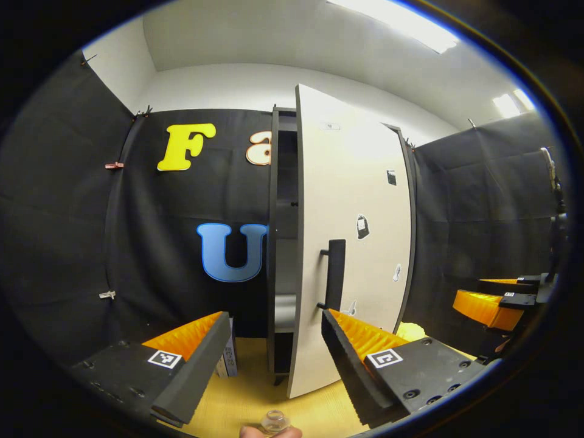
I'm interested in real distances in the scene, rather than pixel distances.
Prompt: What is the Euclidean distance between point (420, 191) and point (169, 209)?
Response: 1.461 metres

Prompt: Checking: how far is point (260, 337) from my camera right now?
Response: 0.776 metres

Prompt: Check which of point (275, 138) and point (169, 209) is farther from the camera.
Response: point (169, 209)

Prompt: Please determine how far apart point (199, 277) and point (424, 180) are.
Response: 1.504 metres

